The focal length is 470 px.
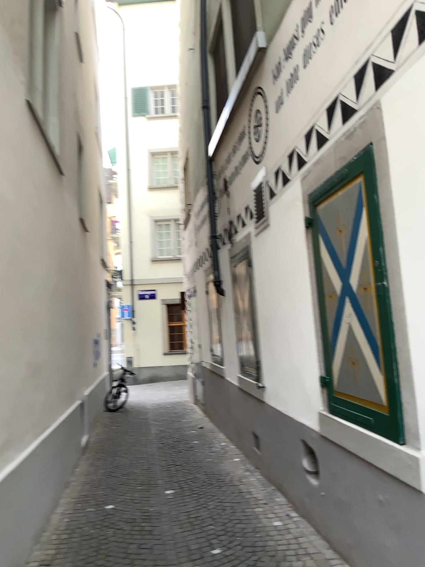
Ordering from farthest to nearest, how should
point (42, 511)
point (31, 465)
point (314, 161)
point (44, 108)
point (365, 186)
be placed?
point (44, 108) → point (42, 511) → point (31, 465) → point (314, 161) → point (365, 186)

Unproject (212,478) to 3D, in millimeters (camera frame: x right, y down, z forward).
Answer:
(-9, 2049, 4930)

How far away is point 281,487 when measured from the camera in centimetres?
430

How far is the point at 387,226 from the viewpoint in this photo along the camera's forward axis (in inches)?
89.6

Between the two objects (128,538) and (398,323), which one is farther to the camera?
(128,538)

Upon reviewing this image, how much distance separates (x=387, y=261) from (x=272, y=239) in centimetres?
198

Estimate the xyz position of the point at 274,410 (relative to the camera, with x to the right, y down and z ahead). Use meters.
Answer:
(0.58, 1.21, 4.48)

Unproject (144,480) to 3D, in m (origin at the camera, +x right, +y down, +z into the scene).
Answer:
(-0.72, 2.07, 4.93)

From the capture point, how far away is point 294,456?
12.9ft

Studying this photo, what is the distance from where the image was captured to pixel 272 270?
4.29 metres

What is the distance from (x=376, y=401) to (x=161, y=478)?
320 centimetres

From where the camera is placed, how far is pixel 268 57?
161 inches

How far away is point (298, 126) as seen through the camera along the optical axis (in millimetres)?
3430

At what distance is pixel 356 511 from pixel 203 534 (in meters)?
1.39

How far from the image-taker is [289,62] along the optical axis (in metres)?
3.54

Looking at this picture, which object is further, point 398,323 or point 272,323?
point 272,323

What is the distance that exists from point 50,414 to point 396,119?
12.6 feet

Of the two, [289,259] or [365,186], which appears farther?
[289,259]

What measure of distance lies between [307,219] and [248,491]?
8.91 ft

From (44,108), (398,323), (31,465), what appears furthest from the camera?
(44,108)

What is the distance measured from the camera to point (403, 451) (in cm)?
223

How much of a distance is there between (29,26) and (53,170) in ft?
4.42

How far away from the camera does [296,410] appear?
12.6ft
